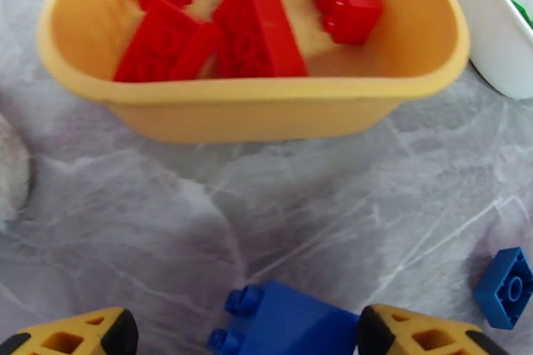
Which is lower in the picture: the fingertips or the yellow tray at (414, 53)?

the fingertips

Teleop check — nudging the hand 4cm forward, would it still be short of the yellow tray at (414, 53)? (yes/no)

yes

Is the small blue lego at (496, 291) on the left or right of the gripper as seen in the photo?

right

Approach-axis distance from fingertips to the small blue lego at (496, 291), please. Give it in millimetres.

6mm

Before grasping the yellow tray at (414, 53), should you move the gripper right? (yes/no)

yes

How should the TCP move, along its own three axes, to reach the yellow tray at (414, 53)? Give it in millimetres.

right 71mm, then up 76mm, then forward 69mm

